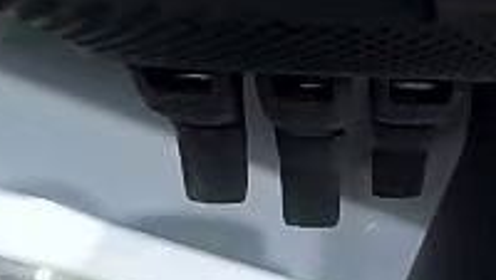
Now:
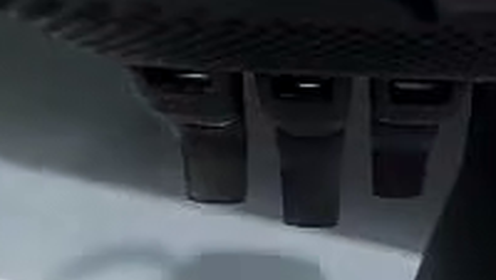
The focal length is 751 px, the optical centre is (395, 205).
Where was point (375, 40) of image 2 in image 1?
on the gripper
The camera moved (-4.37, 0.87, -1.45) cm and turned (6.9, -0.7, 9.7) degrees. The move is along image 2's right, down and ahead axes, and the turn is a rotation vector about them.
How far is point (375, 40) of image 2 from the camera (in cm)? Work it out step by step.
Match in image 1: it moves with the camera, so can't triangulate
Estimated depth ≈ 7.3 cm
